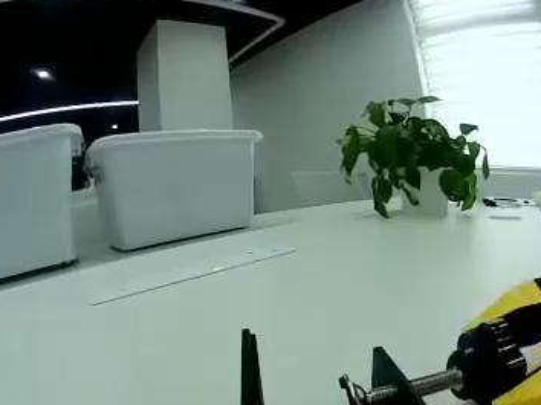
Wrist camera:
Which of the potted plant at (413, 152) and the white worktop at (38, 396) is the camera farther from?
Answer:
The potted plant.
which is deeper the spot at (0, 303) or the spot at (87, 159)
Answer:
The spot at (87, 159).
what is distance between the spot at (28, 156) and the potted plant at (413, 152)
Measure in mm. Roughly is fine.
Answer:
855 mm.
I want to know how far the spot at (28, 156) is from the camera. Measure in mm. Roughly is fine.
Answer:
473 mm.
